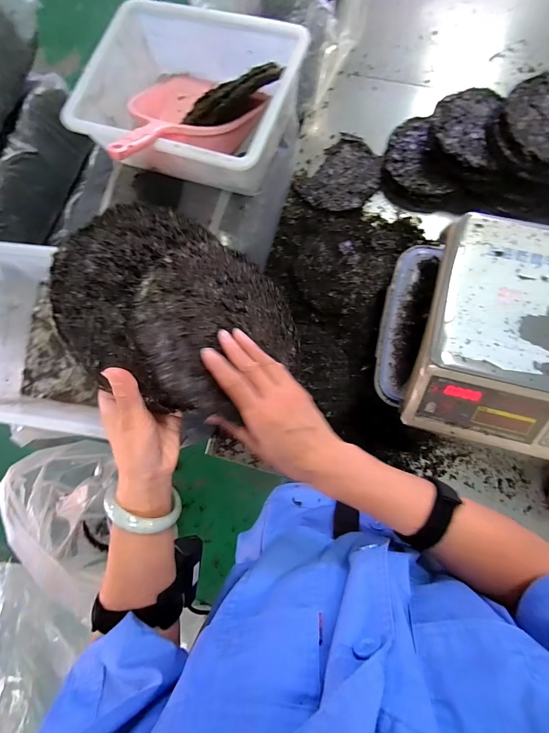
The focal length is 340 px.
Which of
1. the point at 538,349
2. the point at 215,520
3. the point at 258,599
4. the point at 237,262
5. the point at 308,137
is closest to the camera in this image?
the point at 258,599

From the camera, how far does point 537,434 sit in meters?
0.498

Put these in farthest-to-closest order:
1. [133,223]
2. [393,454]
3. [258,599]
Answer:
[393,454] > [133,223] > [258,599]

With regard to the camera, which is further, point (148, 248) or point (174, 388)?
point (148, 248)

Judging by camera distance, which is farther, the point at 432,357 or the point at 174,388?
the point at 432,357

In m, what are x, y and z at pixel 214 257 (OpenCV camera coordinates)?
(-0.065, -0.122, 0.378)

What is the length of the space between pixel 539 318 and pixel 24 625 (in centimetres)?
203.5

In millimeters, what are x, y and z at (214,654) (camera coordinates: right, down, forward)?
(-40, 193, 229)

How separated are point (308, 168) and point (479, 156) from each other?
0.380 meters

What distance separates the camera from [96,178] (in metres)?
0.734

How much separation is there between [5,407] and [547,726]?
0.750m

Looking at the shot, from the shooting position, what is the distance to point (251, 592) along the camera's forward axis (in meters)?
0.298

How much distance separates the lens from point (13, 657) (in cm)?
142.5

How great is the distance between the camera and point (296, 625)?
0.788 ft

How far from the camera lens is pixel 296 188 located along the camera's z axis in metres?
0.816

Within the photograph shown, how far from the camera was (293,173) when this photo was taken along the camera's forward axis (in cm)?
81.4

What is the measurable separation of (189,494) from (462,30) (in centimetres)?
172.1

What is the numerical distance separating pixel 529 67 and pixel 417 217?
0.460 metres

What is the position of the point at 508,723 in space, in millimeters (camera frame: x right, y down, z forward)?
(125, 189, 173)

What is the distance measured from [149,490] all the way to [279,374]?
165 mm

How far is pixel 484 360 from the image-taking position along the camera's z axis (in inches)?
17.69

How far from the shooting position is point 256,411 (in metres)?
0.302

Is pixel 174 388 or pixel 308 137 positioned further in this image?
pixel 308 137
